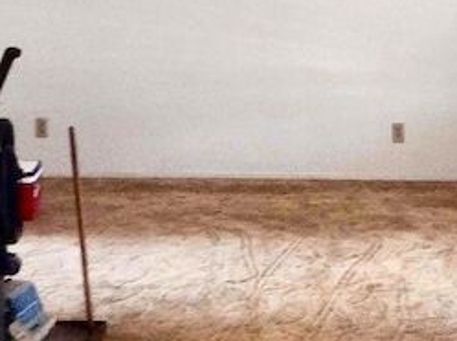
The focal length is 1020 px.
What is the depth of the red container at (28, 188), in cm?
392.6
